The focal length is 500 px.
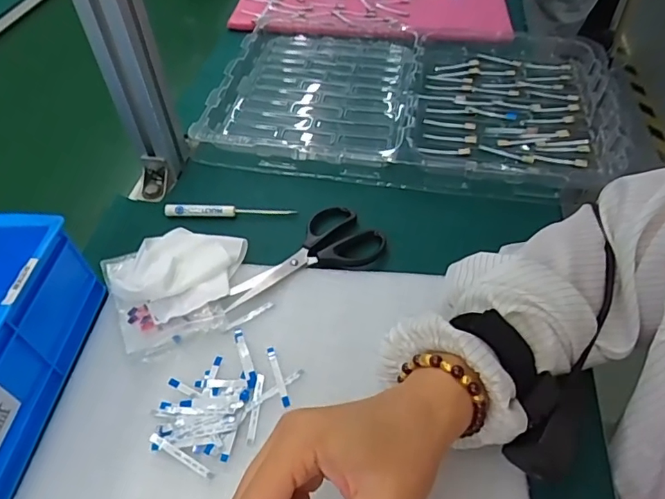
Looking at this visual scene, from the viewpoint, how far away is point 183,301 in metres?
0.419

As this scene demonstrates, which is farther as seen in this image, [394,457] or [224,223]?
[224,223]

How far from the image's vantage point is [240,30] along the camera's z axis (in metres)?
0.760

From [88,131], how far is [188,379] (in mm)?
428

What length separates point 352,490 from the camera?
0.817ft

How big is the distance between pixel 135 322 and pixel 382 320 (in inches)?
7.89

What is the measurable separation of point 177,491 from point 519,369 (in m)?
0.234

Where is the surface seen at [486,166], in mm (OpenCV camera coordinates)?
(163, -88, 531)

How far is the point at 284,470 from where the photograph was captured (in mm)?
242

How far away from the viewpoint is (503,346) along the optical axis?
0.315m

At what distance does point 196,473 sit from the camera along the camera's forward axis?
0.335 m

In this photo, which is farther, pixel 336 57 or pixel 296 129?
pixel 336 57

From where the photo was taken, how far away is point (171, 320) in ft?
1.310

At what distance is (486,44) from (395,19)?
0.146 m

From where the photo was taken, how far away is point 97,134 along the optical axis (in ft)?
2.145

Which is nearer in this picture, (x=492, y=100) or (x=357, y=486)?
(x=357, y=486)

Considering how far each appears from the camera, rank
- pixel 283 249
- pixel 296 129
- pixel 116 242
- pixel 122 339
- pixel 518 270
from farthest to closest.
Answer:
pixel 296 129 > pixel 116 242 > pixel 283 249 > pixel 122 339 > pixel 518 270

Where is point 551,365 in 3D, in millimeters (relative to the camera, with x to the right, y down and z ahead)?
(143, 76, 328)

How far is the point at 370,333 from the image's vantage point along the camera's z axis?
0.400m

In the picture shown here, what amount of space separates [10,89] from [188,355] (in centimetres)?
46.6

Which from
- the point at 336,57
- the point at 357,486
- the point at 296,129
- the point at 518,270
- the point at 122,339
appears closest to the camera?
the point at 357,486

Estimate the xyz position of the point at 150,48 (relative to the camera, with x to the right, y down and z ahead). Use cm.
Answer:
(-17.3, -19.0, 47.7)

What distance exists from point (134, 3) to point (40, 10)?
0.192 meters
